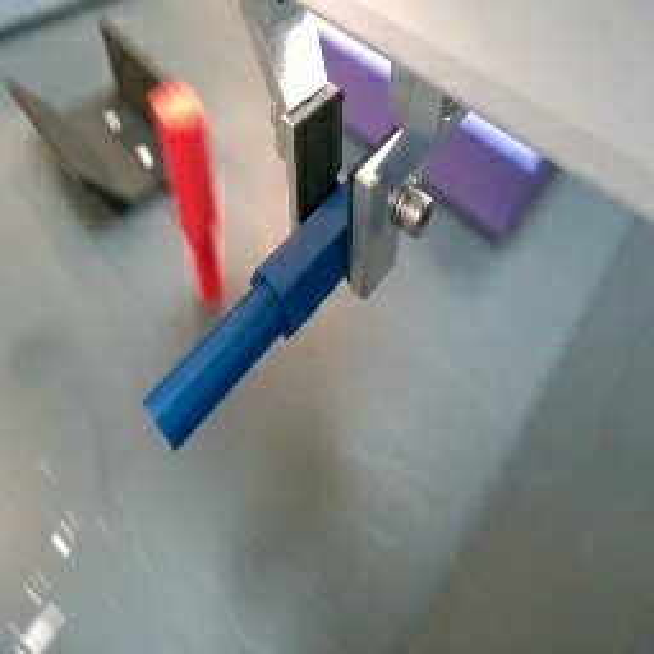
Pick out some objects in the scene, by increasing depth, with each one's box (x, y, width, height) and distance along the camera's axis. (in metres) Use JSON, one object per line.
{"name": "red plastic peg", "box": [148, 79, 74, 225], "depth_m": 0.179}
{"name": "purple block", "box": [322, 26, 232, 214], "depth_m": 0.278}
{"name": "black metal bracket", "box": [8, 20, 161, 184], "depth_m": 0.319}

